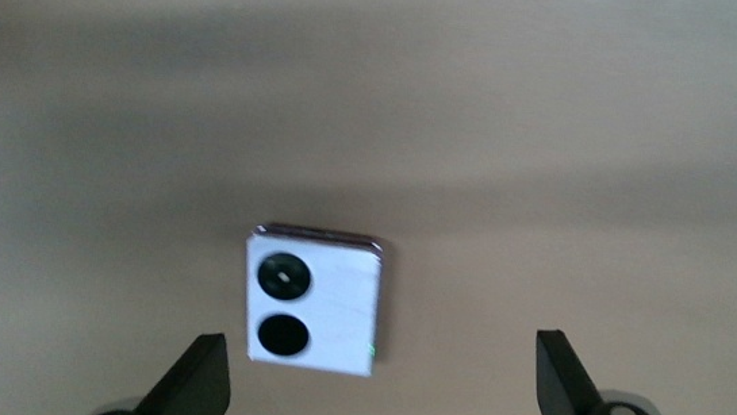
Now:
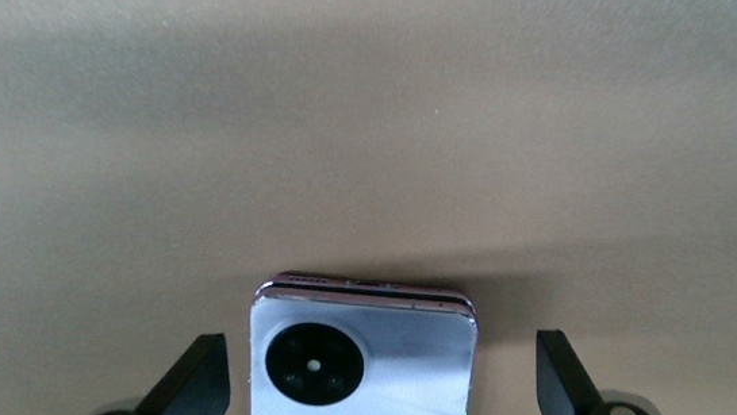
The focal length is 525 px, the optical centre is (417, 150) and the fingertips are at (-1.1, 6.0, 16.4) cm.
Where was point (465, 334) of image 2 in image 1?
[374, 262]
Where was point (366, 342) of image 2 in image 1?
[313, 265]
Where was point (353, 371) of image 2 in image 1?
[306, 281]
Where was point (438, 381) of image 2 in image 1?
[357, 290]
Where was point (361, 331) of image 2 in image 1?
[311, 258]
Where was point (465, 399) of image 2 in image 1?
[374, 304]
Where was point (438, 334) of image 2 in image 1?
[358, 261]
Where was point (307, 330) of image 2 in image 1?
[280, 255]
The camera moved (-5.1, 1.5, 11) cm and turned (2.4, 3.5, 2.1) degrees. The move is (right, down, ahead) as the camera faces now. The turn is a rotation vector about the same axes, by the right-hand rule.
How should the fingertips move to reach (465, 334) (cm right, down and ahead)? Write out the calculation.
Same point in image 1: (374, 262)
Lens distortion: small
Without the rotation = (374, 262) rotated by (-2.4, -3.5, -2.1) degrees = (346, 288)
Shift in x = 346 − 465 = -119 px
Pixels from centre = 346 − 417 = -71 px
Depth = (focal length × move right − pixels from centre × move ahead) ÷ shift = (525 × (-5.1) − (-71) × 11) ÷ (-119) = (-2677.5 − (-781)) ÷ (-119) = -1896.5 ÷ (-119) = 15.9 cm
Right of the camera = (x − centre x) × depth ÷ focal length = (465 − 417) × 15.9 ÷ 525 = 1.5 cm
Down from the camera = (y − centre y) × depth ÷ focal length = (334 − 150) × 15.9 ÷ 525 = 5.6 cm
Offset = (right, down, depth) − fingertips = (1.5, 5.6, 15.9) − (-1.1, 6.0, 16.4) = (2.6, -0.4, -0.5) cm
If I closed now, would that point be between the fingertips? maybe
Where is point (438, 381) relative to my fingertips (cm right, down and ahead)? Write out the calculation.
Same point in image 1: (357, 290)
Lens distortion: small
Without the rotation = (357, 290) rotated by (-2.4, -3.5, -2.1) degrees = (329, 318)
Shift in x = 329 − 438 = -109 px
Pixels from centre = 329 − 417 = -88 px
Depth = (focal length × move right − pixels from centre × move ahead) ÷ shift = (525 × (-5.1) − (-88) × 11) ÷ (-109) = (-2677.5 − (-968)) ÷ (-109) = -1709.5 ÷ (-109) = 15.7 cm
Right of the camera = (x − centre x) × depth ÷ focal length = (438 − 417) × 15.7 ÷ 525 = 0.6 cm
Down from the camera = (y − centre y) × depth ÷ focal length = (381 − 150) × 15.7 ÷ 525 = 6.9 cm
Offset = (right, down, depth) − fingertips = (0.6, 6.9, 15.7) − (-1.1, 6.0, 16.4) = (1.7, 0.9, -0.7) cm
If I closed now, would that point be between the fingertips? yes
